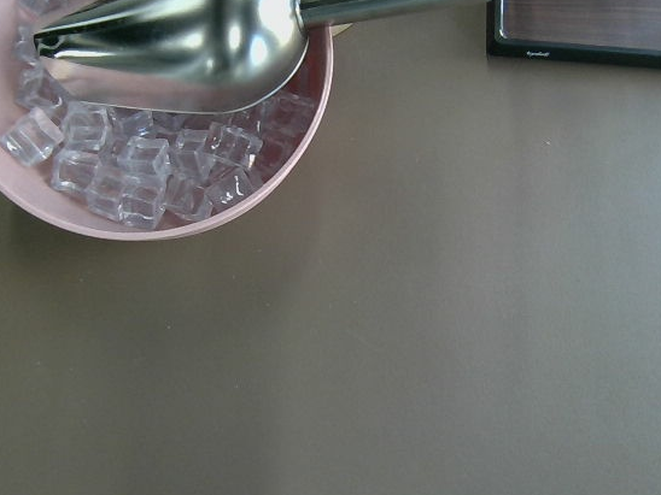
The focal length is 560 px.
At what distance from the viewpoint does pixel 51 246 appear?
361 millimetres

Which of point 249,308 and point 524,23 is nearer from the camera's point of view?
point 249,308

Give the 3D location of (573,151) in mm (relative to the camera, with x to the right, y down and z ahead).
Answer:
(168, -67, 387)

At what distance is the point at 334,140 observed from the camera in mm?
382

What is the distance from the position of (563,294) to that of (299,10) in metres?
0.243

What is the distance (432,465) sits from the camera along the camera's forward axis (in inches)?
13.65

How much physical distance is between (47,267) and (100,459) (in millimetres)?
126

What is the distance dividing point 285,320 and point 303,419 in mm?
62

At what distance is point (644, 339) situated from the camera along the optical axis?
366 millimetres

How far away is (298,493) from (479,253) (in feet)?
0.624

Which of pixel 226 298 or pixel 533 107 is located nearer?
pixel 226 298

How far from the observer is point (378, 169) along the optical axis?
0.379 metres

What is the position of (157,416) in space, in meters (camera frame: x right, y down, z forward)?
(-0.107, 0.105, 0.345)

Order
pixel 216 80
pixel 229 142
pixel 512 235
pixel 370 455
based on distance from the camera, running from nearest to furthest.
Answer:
pixel 216 80 → pixel 229 142 → pixel 370 455 → pixel 512 235

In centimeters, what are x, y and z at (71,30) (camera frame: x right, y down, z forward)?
(-13.2, -11.1, 28.1)

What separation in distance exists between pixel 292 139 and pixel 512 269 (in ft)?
0.556

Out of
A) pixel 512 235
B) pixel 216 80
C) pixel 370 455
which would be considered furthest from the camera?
pixel 512 235

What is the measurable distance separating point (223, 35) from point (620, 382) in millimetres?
318

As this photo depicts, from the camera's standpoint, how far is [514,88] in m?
0.394

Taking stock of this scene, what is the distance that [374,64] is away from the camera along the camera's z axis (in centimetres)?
39.2

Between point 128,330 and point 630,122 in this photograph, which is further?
point 630,122

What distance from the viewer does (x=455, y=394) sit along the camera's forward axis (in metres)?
0.355

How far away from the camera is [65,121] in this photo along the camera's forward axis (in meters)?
0.318
